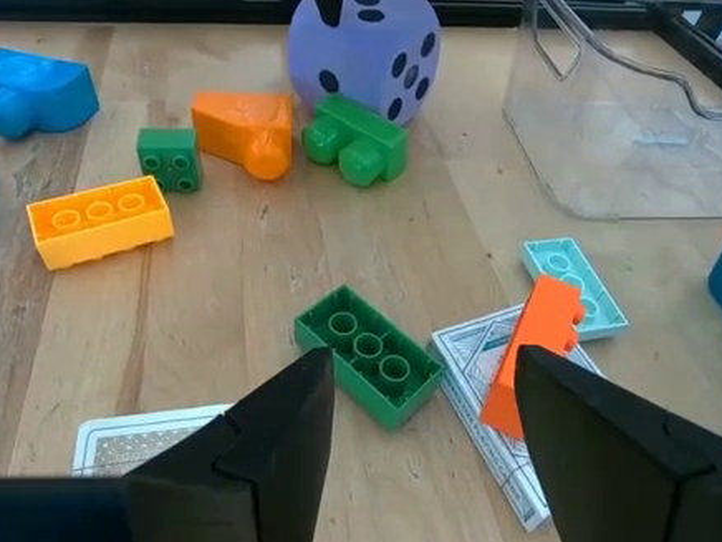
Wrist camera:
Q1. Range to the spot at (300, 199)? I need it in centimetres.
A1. 33.1 centimetres.

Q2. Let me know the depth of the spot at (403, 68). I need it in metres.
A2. 0.348 metres.

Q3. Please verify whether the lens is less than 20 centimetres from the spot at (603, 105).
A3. No.

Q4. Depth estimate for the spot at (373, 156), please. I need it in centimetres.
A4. 32.9 centimetres.

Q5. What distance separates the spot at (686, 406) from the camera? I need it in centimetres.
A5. 25.5 centimetres.

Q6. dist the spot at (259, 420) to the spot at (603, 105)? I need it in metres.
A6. 0.285 metres.

